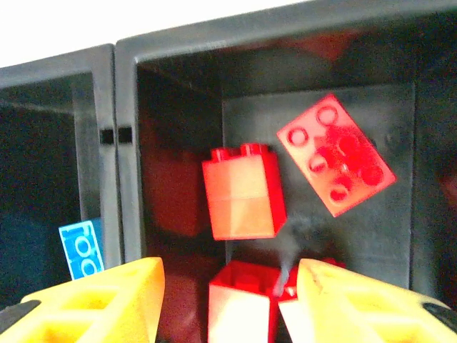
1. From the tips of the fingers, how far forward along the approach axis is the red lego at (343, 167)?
about 0.044 m
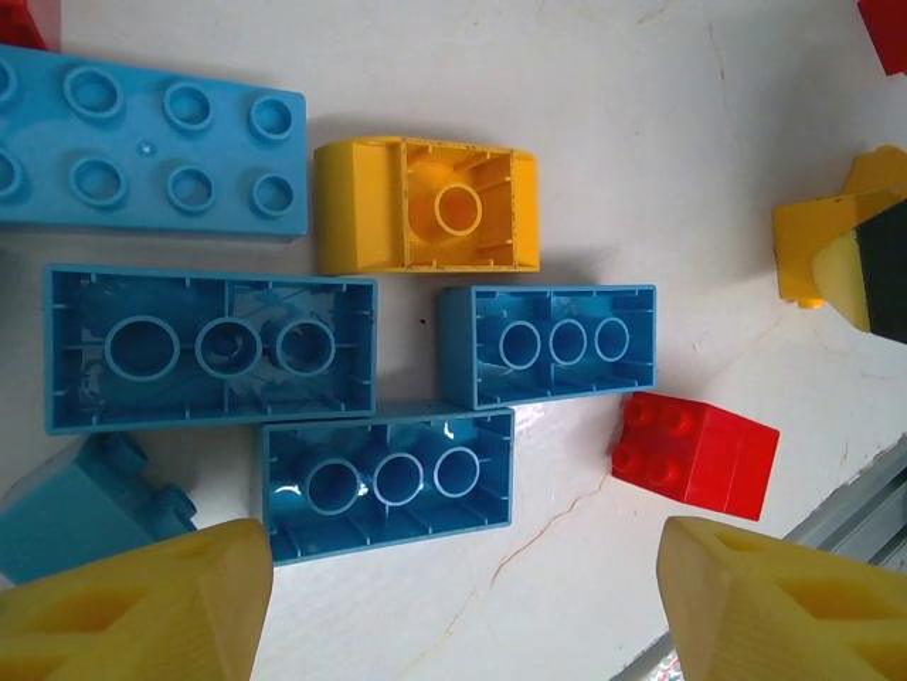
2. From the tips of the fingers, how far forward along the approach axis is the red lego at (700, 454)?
about 0.069 m
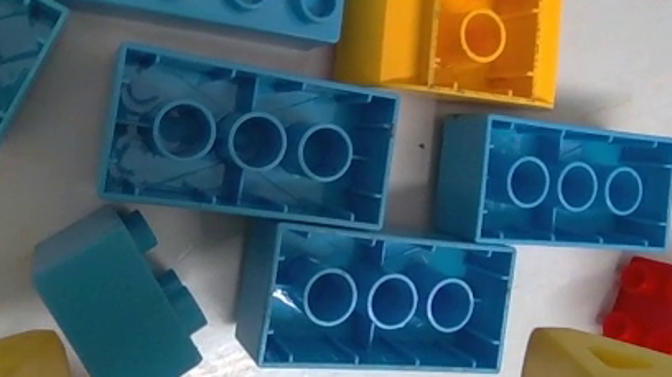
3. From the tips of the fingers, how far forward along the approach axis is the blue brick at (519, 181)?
about 0.077 m
